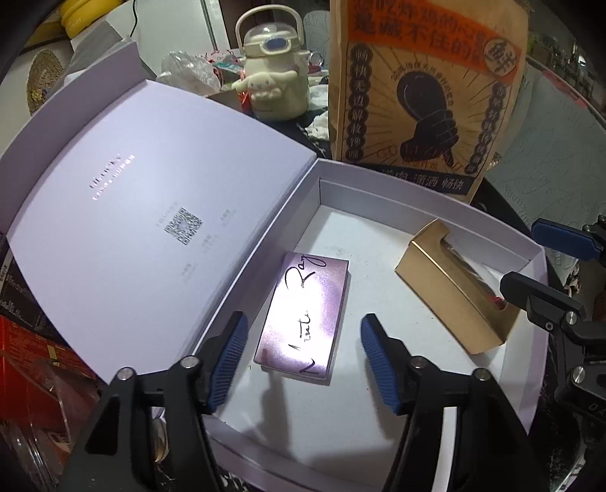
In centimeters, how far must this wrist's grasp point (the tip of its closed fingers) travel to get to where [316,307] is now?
4.2

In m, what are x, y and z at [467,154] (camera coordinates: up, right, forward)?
(0.108, 0.176, 0.184)

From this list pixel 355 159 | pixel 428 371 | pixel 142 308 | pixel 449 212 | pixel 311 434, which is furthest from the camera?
pixel 355 159

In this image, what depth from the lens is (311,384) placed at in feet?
0.535

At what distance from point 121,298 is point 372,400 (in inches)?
7.75

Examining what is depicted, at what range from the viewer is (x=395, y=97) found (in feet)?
0.511

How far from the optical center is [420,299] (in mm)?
186

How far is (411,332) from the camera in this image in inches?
6.85

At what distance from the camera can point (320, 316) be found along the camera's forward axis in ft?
0.548

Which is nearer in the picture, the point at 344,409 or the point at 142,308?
the point at 142,308

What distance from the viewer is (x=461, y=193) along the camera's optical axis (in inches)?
9.09

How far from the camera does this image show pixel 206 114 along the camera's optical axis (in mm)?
178

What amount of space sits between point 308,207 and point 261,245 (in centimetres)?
7.8

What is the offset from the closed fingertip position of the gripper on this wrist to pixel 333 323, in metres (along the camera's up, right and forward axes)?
(-0.014, 0.023, 0.033)

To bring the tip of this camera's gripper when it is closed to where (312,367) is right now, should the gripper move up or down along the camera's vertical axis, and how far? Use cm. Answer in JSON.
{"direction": "down", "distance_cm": 4.3}

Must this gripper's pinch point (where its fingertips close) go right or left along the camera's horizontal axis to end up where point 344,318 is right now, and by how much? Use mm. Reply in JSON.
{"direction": "right", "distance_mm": 35}

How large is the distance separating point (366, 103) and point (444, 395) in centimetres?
20.9

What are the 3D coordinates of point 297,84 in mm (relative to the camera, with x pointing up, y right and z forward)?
(254, -8, 277)

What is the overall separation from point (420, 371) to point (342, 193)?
0.618 ft

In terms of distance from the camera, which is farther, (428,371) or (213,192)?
(213,192)

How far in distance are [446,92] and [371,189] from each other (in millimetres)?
124

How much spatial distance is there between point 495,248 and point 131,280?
308 millimetres

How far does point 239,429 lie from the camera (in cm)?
14.7

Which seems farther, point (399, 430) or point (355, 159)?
point (355, 159)

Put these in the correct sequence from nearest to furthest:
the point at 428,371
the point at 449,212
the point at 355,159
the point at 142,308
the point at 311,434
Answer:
the point at 428,371, the point at 142,308, the point at 311,434, the point at 449,212, the point at 355,159

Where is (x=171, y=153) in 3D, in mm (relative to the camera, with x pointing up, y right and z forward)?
(85, -108, 156)

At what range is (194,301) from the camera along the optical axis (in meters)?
0.134
